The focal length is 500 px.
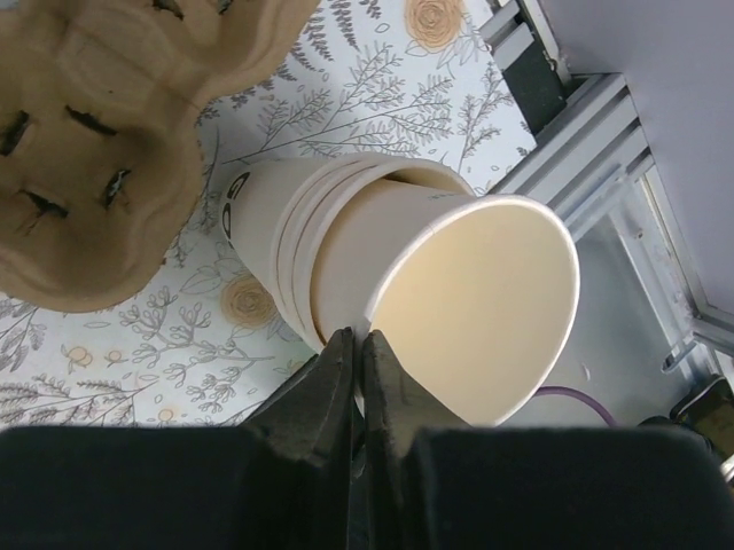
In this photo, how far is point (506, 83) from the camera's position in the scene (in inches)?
14.36

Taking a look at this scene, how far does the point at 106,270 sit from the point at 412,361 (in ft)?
0.459

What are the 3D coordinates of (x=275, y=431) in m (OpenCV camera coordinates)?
(-0.014, 0.024, 0.076)

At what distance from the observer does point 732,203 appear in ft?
1.294

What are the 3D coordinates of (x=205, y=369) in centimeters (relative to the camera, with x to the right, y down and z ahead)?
(-10.8, 6.3, 33.0)

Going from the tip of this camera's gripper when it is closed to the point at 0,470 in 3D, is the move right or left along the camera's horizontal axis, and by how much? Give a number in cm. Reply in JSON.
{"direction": "left", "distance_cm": 2.2}

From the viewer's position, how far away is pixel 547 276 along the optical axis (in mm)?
175

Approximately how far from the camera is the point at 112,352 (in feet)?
0.994

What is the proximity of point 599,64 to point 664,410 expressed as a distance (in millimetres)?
384

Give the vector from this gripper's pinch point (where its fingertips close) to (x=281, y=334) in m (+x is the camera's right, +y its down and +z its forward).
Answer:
(-0.057, 0.021, 0.193)

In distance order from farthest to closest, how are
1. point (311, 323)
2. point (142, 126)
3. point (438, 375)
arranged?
point (142, 126) > point (438, 375) > point (311, 323)

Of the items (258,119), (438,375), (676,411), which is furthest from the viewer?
(676,411)

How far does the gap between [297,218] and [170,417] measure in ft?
0.716

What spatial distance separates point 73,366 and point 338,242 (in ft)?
0.740

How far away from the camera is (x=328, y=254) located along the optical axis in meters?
0.164

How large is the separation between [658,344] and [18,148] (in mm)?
555

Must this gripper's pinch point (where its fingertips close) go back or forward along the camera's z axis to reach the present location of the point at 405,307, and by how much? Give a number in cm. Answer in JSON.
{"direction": "forward", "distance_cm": 5.2}

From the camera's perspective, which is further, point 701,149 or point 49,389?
point 701,149

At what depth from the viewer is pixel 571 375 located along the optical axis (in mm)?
470

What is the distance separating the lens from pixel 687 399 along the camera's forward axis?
0.554m

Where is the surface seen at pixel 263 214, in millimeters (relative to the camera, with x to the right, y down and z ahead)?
(-46, -26, 218)

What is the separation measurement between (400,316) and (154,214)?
116mm

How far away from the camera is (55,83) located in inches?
7.98

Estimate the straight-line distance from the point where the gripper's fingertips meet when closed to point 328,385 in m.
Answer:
0.051

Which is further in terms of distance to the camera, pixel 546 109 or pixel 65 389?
pixel 546 109

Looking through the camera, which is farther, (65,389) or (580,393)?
(580,393)

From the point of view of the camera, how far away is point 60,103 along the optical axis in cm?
21.9
